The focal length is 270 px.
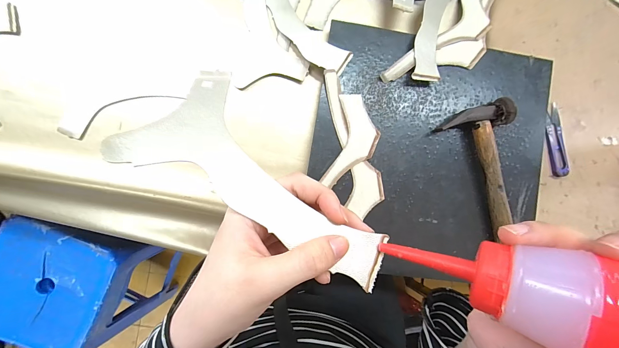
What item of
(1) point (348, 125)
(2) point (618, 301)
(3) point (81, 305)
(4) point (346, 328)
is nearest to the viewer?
(2) point (618, 301)

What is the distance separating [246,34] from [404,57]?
0.658ft

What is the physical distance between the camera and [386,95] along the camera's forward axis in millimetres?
339

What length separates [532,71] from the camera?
1.166 feet

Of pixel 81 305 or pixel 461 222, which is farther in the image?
pixel 81 305

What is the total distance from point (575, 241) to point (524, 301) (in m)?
0.04

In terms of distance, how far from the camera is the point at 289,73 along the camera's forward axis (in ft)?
1.15

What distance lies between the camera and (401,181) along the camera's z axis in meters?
0.34

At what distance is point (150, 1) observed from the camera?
340 mm

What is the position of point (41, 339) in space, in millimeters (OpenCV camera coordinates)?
(-555, 343, 566)

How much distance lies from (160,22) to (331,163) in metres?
0.28

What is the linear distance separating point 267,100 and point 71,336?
2.139ft

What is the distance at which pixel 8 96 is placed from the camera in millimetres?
323

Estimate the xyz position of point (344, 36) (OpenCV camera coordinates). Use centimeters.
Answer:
(4.3, -17.0, 33.7)

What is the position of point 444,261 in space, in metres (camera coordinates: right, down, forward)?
(0.074, 0.048, 0.150)

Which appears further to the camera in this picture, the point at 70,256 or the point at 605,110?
the point at 70,256

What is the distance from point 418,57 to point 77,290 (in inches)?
30.58

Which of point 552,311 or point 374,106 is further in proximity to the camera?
point 374,106

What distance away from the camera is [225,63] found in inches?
13.75

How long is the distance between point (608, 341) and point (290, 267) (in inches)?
5.12

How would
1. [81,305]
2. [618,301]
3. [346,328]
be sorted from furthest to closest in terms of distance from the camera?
[81,305] > [346,328] > [618,301]

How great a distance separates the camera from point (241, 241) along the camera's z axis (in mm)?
162

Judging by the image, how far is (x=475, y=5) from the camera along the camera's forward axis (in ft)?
1.19
